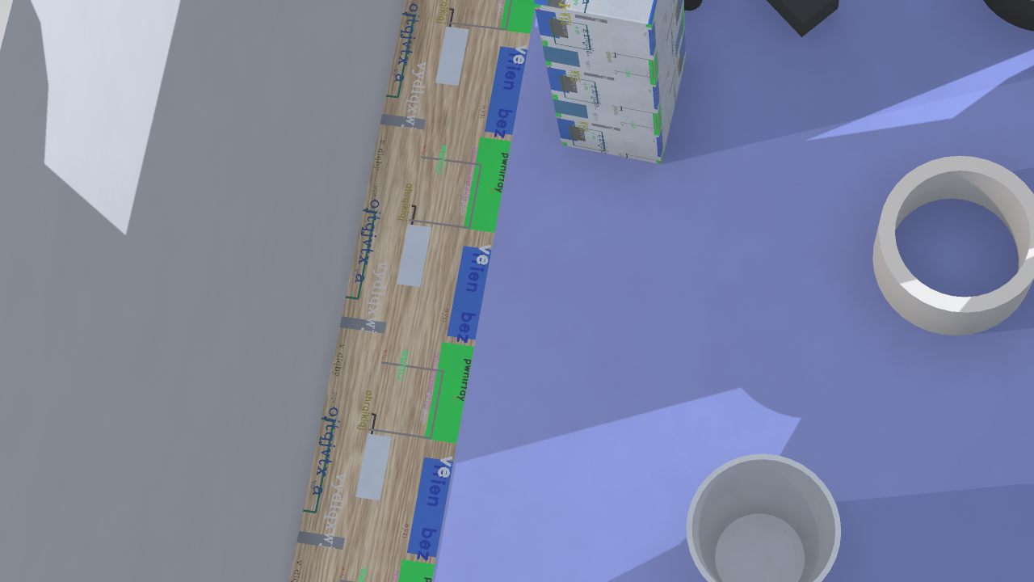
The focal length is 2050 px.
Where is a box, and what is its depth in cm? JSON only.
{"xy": [614, 72], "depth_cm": 112.4}
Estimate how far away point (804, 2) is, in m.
1.246
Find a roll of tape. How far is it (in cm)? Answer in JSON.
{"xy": [969, 187], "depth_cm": 120.1}
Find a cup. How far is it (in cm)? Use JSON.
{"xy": [763, 523], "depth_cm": 117.3}
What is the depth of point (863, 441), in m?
1.186
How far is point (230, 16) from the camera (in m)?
1.595
